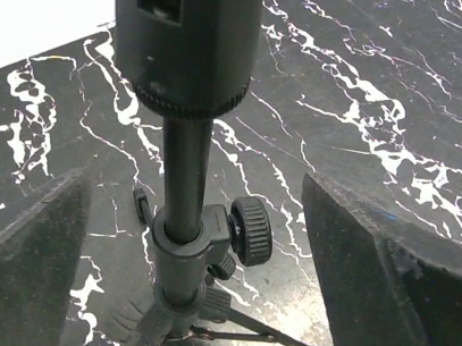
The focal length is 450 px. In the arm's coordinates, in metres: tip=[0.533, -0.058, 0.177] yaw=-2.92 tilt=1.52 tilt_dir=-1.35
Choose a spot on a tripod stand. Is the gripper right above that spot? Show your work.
Tripod stand: pixel (195, 235)
Where the gripper would land: (189, 309)
Offset right in the image ≈ 0.001 m
Offset up in the image ≈ -0.023 m (measured in the arm's xy plane; from this camera angle, the point appears above the landing spot)
Image right, in the arm's axes = (cos(yaw), sin(yaw)) = (cos(-2.92), sin(-2.92)) = (-0.976, -0.220)
Image up, in the arm's axes = (-sin(yaw), cos(yaw)) = (0.220, -0.976)
Move = offset right × image right + offset up × image up = 0.001 × (-0.976, -0.220) + (-0.023) × (0.220, -0.976) = (-0.006, 0.022) m
Goal = tip + move = (0.533, -0.058) + (-0.006, 0.022) = (0.527, -0.036) m
Distance to move = √((-0.006)² + 0.022²) = 0.023 m
Lined up (within 0.02 m)? 0.023 ≥ 0.02, so no
